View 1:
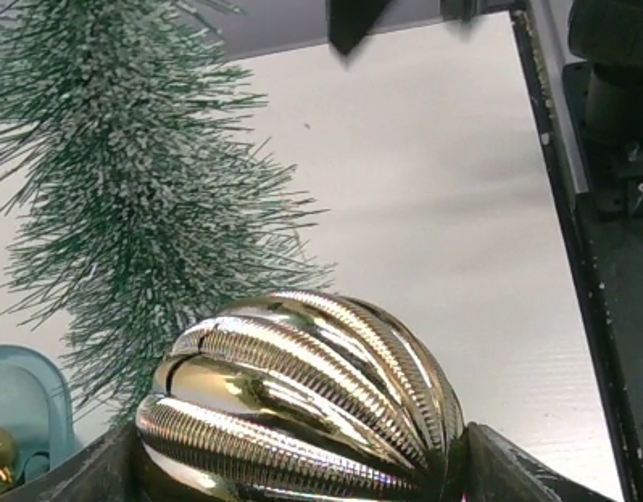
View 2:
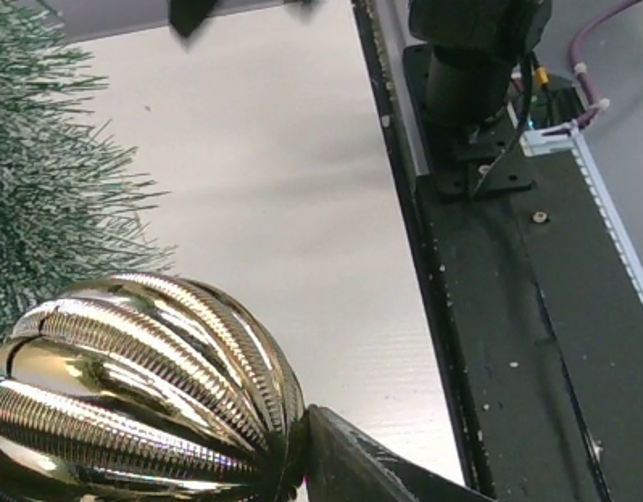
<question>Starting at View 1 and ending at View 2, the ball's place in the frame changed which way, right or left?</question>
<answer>Left</answer>
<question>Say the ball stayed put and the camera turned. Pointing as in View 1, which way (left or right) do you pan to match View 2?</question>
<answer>Right</answer>
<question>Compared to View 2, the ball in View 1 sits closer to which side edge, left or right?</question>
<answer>Right</answer>
